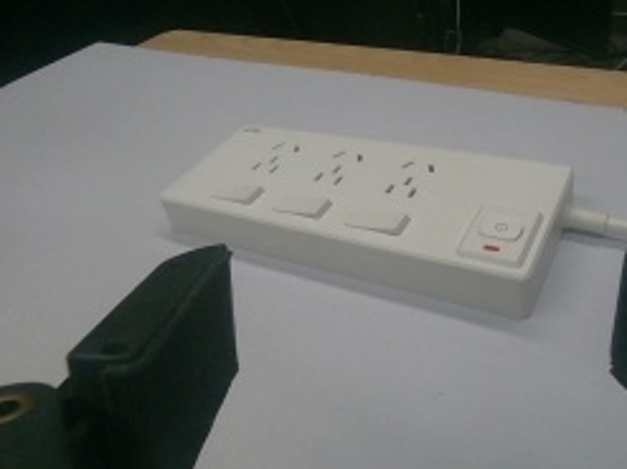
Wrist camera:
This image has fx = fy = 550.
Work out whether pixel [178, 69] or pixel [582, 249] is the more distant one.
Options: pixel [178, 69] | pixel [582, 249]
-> pixel [178, 69]
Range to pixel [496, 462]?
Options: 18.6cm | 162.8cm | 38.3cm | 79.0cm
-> 18.6cm
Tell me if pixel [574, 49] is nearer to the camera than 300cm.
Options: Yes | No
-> Yes
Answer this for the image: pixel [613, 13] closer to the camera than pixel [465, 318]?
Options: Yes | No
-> No
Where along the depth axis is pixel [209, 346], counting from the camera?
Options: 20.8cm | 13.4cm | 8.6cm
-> 8.6cm
